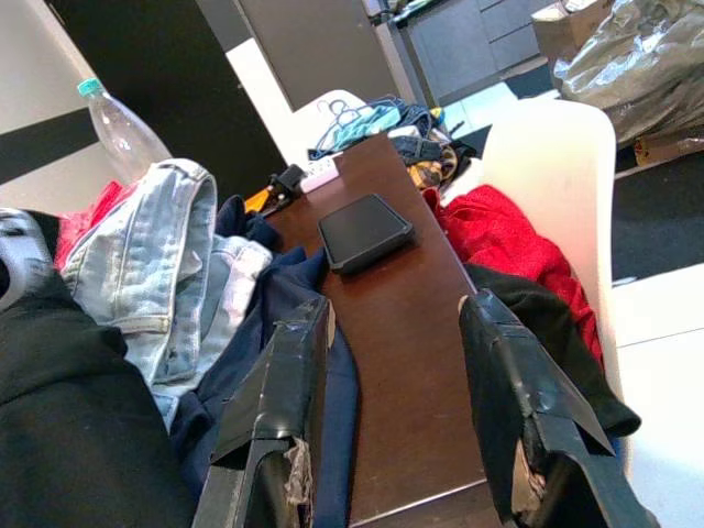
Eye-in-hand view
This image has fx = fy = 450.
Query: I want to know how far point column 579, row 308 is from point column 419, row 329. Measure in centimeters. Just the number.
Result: 17.1
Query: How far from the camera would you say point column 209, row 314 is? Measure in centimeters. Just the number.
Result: 32.9
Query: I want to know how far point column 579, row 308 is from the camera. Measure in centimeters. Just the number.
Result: 35.7
